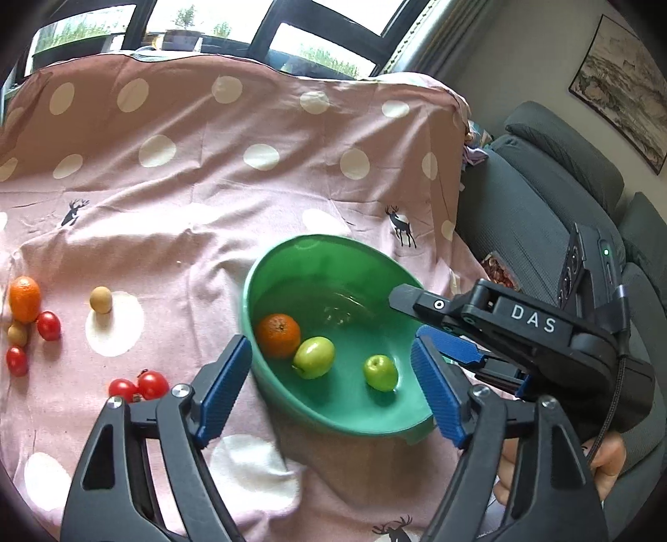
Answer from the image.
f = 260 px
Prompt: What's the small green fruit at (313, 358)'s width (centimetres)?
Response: 3.4

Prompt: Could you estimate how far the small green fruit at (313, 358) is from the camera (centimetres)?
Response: 21.6

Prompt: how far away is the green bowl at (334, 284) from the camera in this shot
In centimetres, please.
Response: 31.3

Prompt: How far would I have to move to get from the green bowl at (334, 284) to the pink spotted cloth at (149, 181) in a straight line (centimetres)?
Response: 30.5

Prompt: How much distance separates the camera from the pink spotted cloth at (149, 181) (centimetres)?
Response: 28.0

